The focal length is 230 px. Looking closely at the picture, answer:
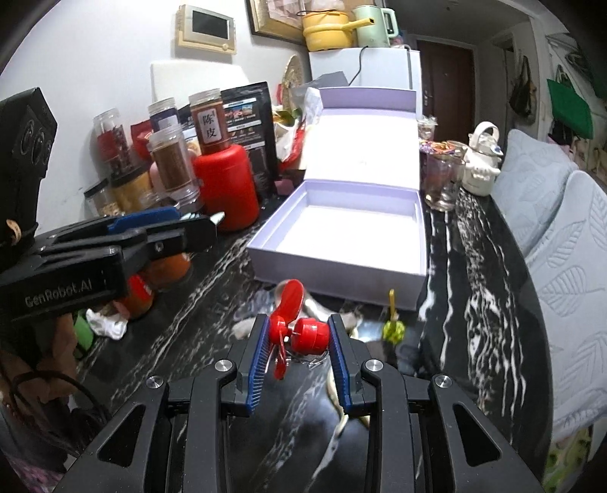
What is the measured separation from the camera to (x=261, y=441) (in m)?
0.164

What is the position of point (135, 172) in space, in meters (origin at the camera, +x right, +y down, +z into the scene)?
(-0.306, -0.162, 0.337)

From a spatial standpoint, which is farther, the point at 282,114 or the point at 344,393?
the point at 282,114

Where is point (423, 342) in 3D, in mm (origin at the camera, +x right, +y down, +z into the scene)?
(103, 69, 165)

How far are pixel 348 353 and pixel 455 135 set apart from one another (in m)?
4.036

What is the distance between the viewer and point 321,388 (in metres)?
0.202

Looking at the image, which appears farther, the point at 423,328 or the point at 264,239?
the point at 264,239

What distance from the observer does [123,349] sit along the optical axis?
0.246 meters

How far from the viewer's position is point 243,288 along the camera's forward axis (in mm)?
320

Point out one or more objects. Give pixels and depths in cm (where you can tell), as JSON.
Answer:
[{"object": "black marble-patterned table", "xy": [474, 288], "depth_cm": 25.8}, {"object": "open lilac box", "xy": [379, 288], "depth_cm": 25.4}, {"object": "small yellow-green hair pin", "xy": [393, 322], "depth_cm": 20.9}, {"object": "glass jar", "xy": [442, 178]}, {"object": "small red toy fan", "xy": [298, 326], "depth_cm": 11.1}, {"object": "red canister", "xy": [228, 186], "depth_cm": 38.0}]

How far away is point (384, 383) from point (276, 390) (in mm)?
173

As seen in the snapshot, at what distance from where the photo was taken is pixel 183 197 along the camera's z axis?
1.123 feet

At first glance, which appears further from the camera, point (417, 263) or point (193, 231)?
point (417, 263)

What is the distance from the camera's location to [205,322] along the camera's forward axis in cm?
28.0

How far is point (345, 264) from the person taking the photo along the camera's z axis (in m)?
0.251

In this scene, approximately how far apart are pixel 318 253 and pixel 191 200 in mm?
228

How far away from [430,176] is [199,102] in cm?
45.9

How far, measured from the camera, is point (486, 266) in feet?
0.935
